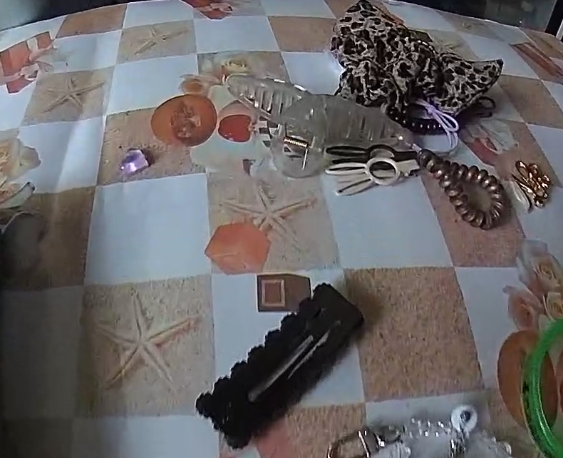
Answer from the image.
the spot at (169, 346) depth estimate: 178 mm.
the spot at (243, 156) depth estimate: 249 mm.
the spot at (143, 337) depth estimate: 180 mm.
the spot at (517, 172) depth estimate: 270 mm.
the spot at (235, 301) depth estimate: 194 mm.
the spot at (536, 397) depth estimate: 169 mm.
